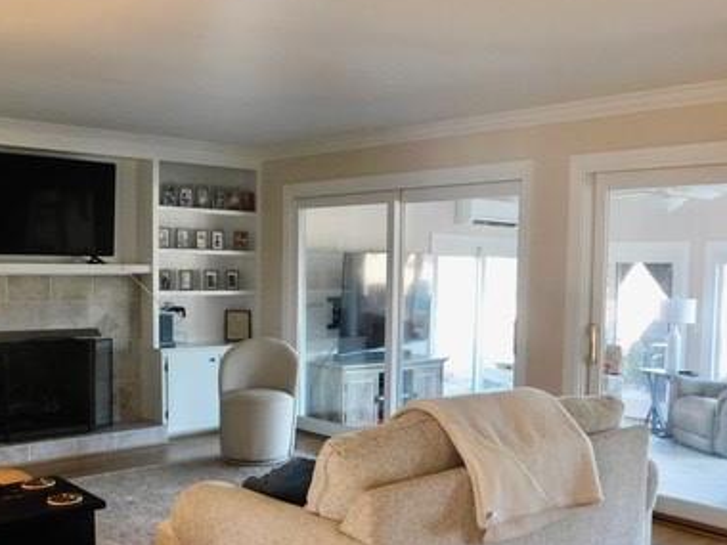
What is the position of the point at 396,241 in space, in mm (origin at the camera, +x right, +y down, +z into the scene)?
(256, -225, 6153)

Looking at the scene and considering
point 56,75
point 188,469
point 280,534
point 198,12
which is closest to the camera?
point 280,534

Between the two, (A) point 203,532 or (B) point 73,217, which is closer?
(A) point 203,532

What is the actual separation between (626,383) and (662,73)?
1.85 meters

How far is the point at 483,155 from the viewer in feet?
17.8

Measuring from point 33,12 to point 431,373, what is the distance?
3793mm

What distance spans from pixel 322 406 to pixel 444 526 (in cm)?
457

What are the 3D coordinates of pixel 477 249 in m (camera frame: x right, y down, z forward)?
(0.81, -0.16, 5.75)

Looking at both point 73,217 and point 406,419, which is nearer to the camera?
point 406,419

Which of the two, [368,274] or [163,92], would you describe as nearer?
[163,92]

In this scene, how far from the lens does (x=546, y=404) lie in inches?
113

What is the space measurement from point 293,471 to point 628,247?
2.88 metres

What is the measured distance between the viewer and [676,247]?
15.4ft

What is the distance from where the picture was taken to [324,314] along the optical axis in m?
6.88

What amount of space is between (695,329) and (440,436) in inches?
105

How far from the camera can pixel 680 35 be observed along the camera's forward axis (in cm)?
346

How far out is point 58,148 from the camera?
20.4 feet

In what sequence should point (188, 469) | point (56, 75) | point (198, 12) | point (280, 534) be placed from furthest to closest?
1. point (188, 469)
2. point (56, 75)
3. point (198, 12)
4. point (280, 534)

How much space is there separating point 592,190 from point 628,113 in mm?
486

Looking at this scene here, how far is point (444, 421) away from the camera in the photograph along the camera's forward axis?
2551mm

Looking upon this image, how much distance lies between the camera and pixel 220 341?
7.35 meters

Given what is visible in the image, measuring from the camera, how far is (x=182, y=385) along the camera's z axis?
6671mm

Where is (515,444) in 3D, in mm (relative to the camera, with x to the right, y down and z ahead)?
(503, 569, 2620)
